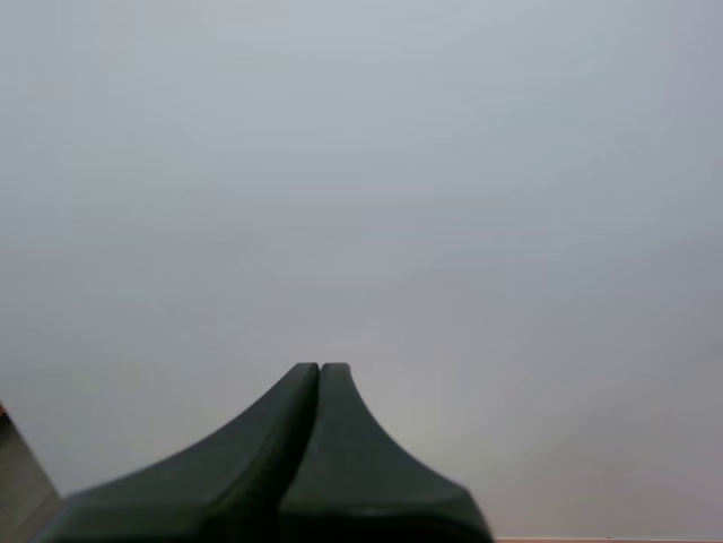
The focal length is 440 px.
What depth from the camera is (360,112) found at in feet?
0.978

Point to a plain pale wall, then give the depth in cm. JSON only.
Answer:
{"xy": [362, 170], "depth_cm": 31.4}

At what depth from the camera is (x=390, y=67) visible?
0.285 metres

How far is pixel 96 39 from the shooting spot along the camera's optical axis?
296 millimetres

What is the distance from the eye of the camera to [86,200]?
13.66 inches

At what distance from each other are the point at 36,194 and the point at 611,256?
0.449m

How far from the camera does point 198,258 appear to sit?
14.04 inches

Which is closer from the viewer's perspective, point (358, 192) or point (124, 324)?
point (358, 192)

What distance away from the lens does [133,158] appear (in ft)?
1.076

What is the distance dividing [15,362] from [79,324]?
99 mm

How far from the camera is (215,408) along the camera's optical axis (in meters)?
0.429

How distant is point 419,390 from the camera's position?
1.280 feet

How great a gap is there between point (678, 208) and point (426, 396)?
0.243 metres

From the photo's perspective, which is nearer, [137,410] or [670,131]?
[670,131]

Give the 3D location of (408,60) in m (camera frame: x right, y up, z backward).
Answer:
(0.025, 0.136, -0.282)

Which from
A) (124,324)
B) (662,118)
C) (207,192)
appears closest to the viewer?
(662,118)

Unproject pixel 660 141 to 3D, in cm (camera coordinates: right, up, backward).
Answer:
(19.1, 8.5, -28.6)

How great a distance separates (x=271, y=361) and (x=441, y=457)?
0.187m
